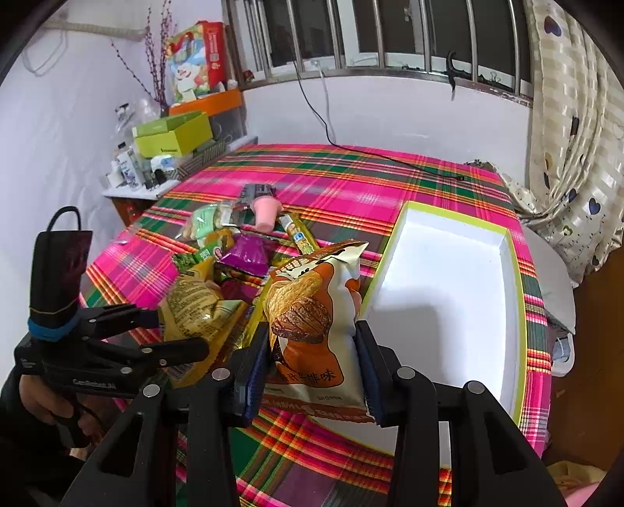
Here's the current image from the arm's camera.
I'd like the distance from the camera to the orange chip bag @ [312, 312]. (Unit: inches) Approx. 4.0 inches
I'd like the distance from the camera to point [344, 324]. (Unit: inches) Approx. 4.1 inches
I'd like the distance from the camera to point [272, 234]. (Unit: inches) Approx. 13.1 inches
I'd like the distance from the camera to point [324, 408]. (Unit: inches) Approx. 3.7 inches
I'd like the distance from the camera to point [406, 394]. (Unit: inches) Approx. 2.6 inches
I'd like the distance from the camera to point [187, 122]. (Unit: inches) Approx. 21.6 inches
